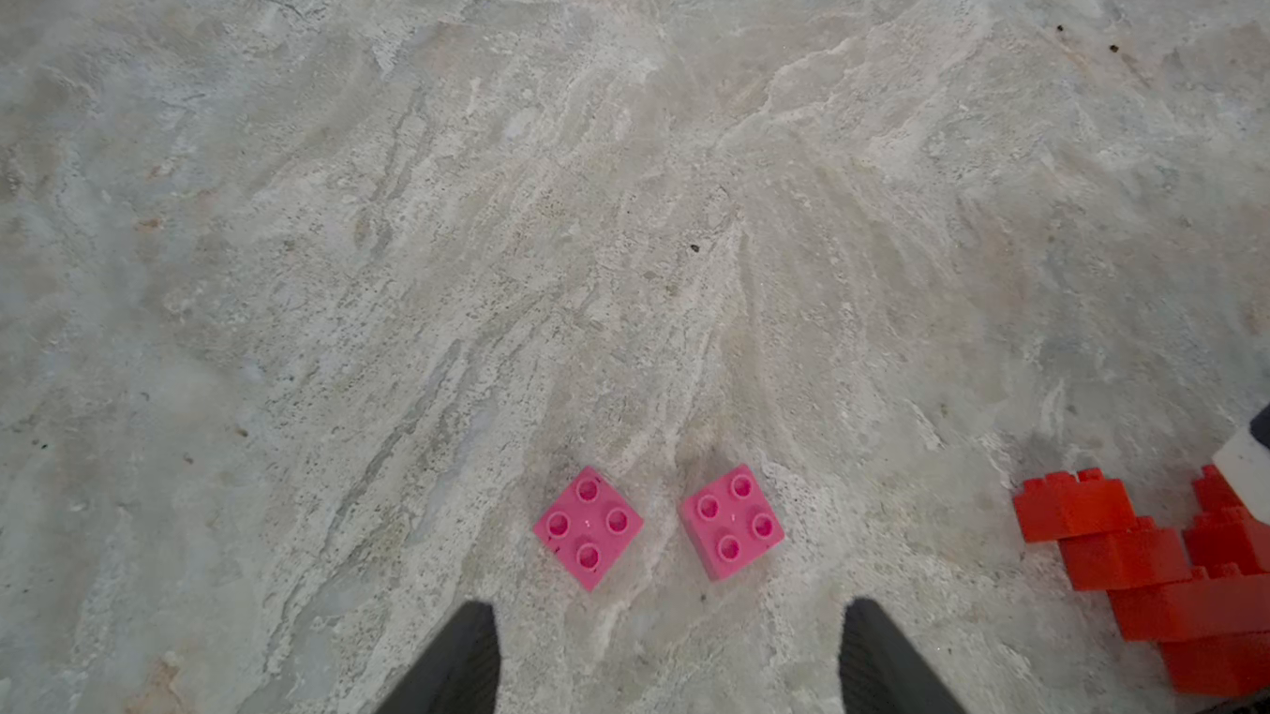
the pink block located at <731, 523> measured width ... 3.4 centimetres
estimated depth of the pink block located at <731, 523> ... 25.3 centimetres
